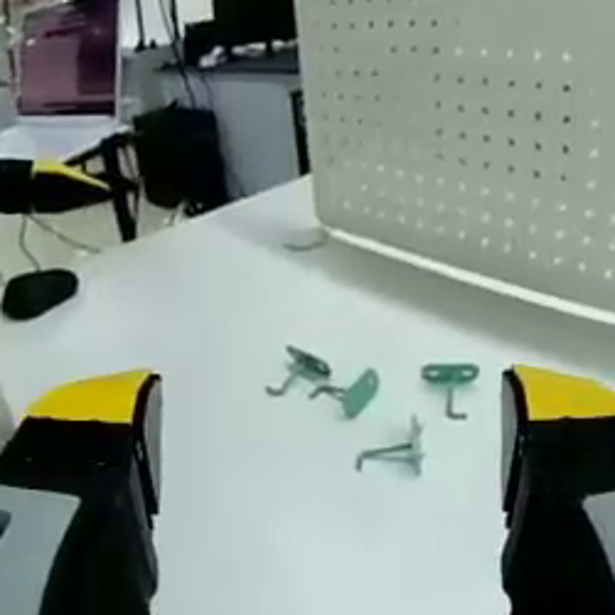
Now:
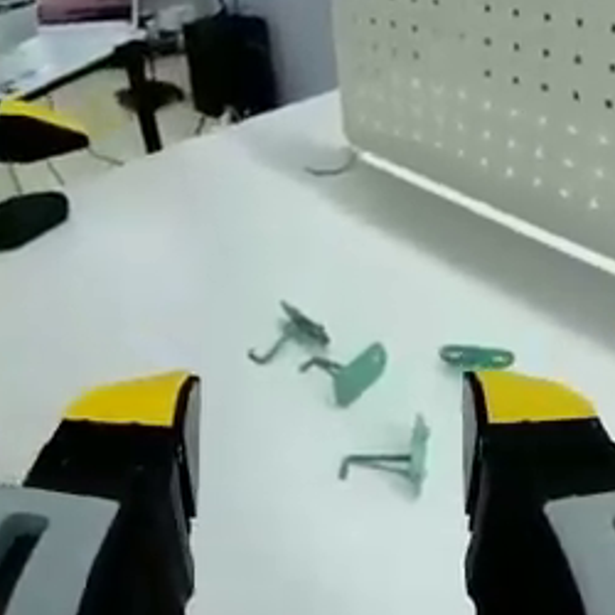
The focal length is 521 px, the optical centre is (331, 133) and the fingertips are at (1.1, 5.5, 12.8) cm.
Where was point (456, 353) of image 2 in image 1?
[434, 370]
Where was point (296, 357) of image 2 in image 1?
[305, 388]
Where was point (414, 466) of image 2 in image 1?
[414, 451]
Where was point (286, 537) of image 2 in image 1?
[320, 517]
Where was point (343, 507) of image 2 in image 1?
[362, 490]
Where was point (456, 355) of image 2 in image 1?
[434, 373]
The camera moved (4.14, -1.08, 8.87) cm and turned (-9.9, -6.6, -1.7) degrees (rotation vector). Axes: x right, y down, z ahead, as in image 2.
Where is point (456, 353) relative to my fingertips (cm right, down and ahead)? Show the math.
In image 1: (434, 370)
Lens distortion: too large to triangulate
Depth ≈ 27.9 cm
Right of the camera ≈ 7.3 cm
Down from the camera ≈ 12.8 cm
Offset = (right, down, depth) − fingertips = (7.3, 12.8, 27.9) − (1.1, 5.5, 12.8) = (6.2, 7.3, 15.1) cm
Between the fingers? no
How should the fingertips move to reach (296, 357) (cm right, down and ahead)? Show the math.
In image 1: (305, 388)
Lens distortion: too large to triangulate
Depth ≈ 30.7 cm
Right of the camera ≈ -2.2 cm
Down from the camera ≈ 14.2 cm
Offset = (right, down, depth) − fingertips = (-2.2, 14.2, 30.7) − (1.1, 5.5, 12.8) = (-3.3, 8.7, 17.9) cm
Between the fingers? no
